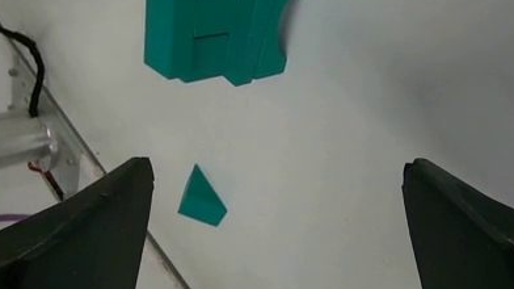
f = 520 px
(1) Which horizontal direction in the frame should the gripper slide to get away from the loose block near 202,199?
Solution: right
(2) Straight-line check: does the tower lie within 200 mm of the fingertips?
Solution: yes
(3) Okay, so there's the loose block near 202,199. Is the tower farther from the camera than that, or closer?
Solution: closer
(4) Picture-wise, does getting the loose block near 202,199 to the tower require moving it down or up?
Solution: up
